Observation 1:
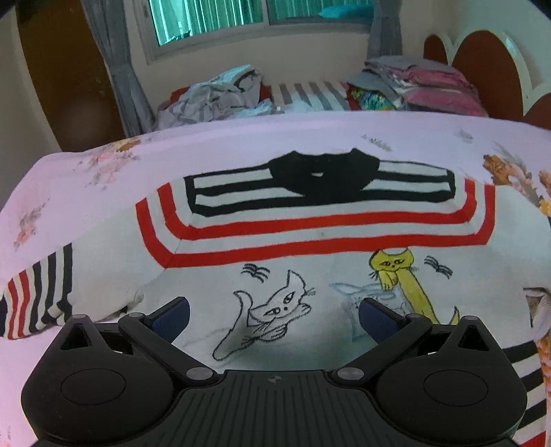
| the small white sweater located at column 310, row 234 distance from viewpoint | 11.0 in. |
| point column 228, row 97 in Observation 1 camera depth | 46.8 in. |
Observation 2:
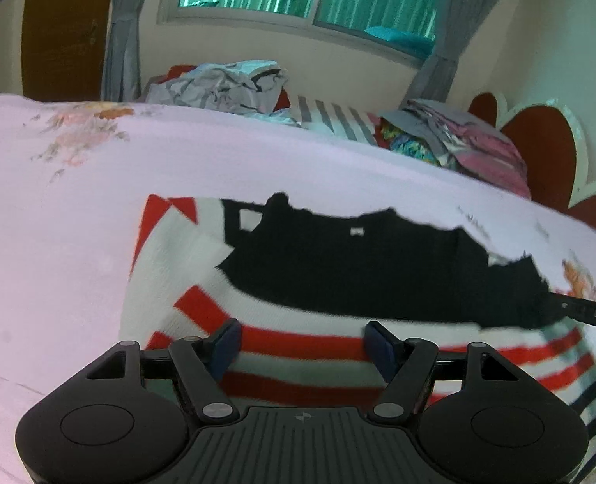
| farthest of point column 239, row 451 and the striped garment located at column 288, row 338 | The striped garment located at column 288, row 338. |
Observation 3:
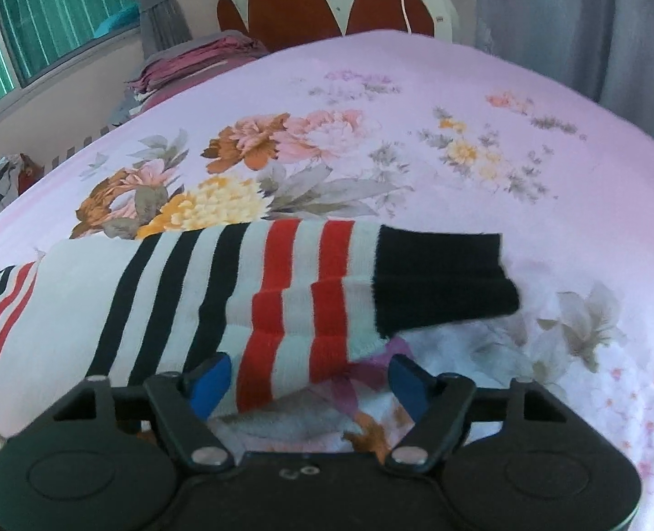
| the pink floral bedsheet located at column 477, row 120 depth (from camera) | 11.8 in. |
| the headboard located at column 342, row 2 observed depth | 31.0 in. |
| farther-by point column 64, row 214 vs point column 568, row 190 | 3.3 in. |
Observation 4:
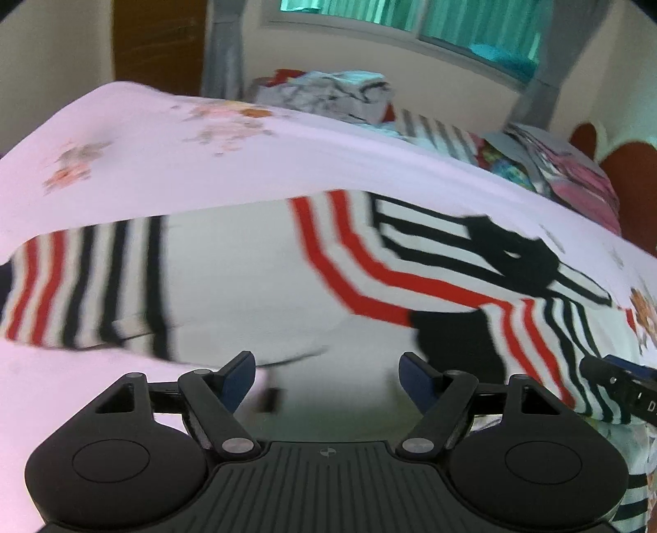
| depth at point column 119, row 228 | 9.5 in. |
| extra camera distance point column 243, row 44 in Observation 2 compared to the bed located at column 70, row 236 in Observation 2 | 46.1 in. |
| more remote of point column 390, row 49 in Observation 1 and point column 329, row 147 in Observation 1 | Point column 390, row 49 in Observation 1. |
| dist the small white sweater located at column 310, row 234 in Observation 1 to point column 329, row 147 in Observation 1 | 7.4 in. |
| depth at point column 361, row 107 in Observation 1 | 45.3 in. |
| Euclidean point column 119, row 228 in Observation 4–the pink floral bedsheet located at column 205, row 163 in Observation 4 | 5.6 in. |
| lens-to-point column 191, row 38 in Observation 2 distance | 50.6 in. |
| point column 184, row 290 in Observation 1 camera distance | 9.8 in. |
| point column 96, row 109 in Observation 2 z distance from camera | 13.0 in. |
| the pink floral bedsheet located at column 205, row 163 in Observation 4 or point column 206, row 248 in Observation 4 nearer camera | Point column 206, row 248 in Observation 4. |
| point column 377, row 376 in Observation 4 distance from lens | 8.1 in. |
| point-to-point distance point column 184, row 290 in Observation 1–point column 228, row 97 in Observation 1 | 48.9 in. |
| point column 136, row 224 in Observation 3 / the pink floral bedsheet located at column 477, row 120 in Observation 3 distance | 13.5 in. |
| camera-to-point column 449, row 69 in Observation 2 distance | 55.2 in. |
